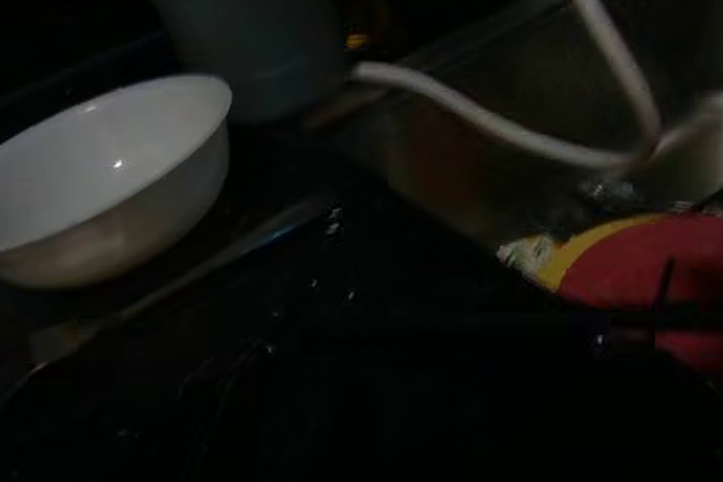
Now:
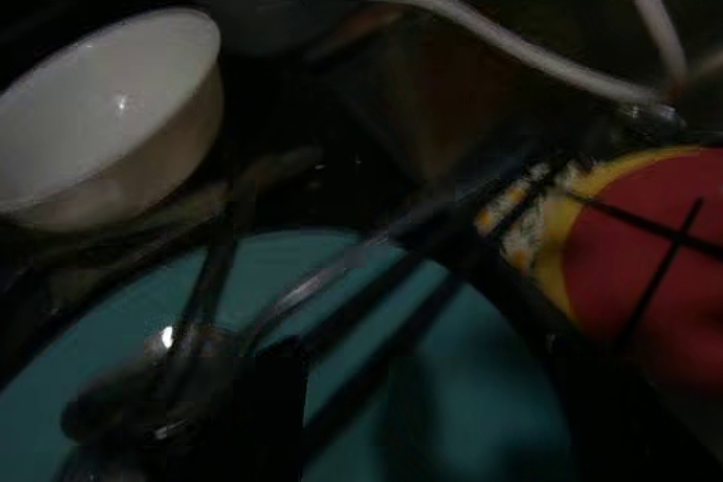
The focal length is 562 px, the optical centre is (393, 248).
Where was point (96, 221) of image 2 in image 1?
[96, 270]
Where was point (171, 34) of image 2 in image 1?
[173, 96]
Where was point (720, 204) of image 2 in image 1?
[691, 263]
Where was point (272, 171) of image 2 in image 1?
[287, 217]
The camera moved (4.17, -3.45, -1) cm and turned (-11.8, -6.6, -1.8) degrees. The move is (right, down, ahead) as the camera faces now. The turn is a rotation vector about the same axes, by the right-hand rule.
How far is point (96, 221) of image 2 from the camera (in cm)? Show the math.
Same point in image 1: (96, 270)
Lens distortion: small
Without the rotation = (96, 270) rotated by (11.8, 6.6, 1.8) degrees = (172, 147)
Shift in x = 172 - 96 = 76 px
Pixels from centre = 172 - 393 = -221 px
Depth = (focal length · move right - pixels from centre · move ahead) / shift = (562 · 4.17 - (-221) · (-1)) / 76 = (2343.54 - 221) / 76 = 2122.54 / 76 = 27.9 cm
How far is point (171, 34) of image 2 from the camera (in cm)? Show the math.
Same point in image 1: (173, 96)
Lens distortion: small
Without the rotation = (173, 96) rotated by (11.8, 6.6, 1.8) degrees = (237, -35)
Shift in y = -35 - 34 = -69 px
Pixels from centre = -35 - 248 = -283 px
Depth = (focal length · move down - pixels from centre · move ahead) / shift = (562 · (-3.45) - (-283) · (-1)) / (-69) = (-1938.9 - 283) / (-69) = -2221.9 / (-69) = 32.2 cm
